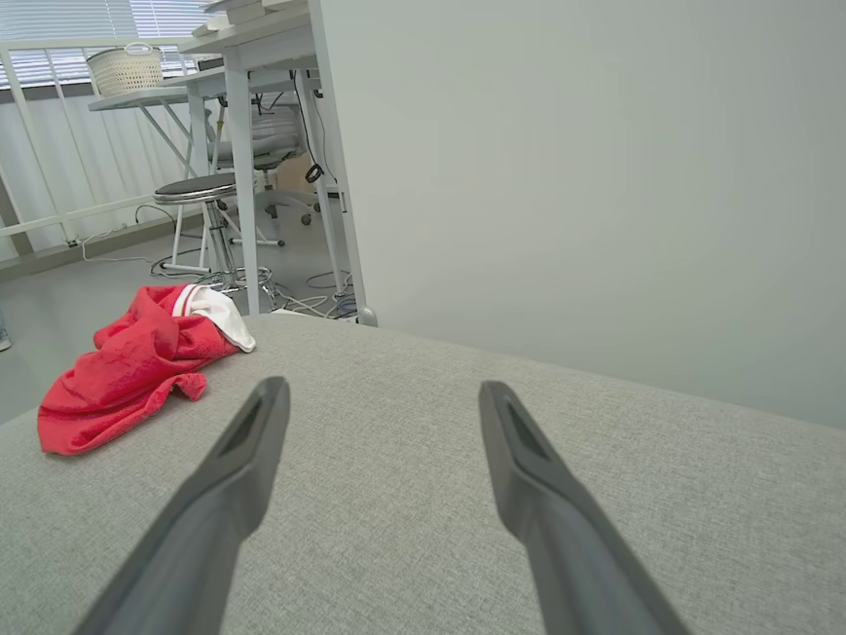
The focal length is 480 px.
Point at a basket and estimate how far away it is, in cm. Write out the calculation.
Location: (123, 66)
Endpoints: (91, 75), (161, 62)
Size in pixels = √((161 − 91)² + (75 − 62)²) = 71 px
Actual size ≈ 29.4 cm
Distance = focal length × actual size / size in pixels = 480 × 29.4 / 71 = 198.8 cm
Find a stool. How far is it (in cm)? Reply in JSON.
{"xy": [205, 188], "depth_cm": 140.8}
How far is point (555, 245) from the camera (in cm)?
59.4
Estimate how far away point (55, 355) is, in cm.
167.2
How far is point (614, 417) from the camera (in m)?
0.337
